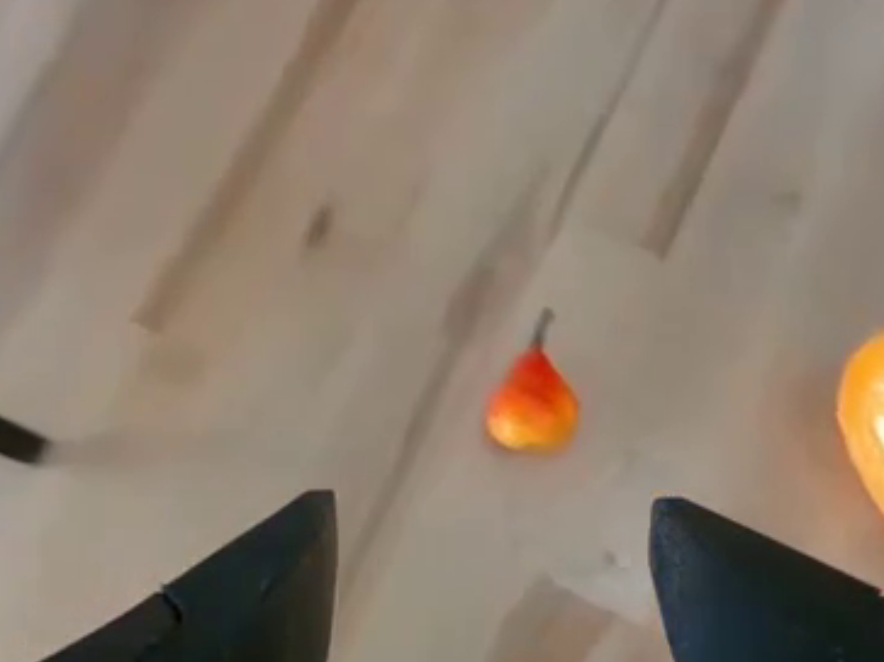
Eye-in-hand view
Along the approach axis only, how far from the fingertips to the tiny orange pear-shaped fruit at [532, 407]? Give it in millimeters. 148 mm
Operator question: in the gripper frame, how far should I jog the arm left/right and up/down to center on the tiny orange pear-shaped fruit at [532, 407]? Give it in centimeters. 2.5 cm right, then 4.0 cm down
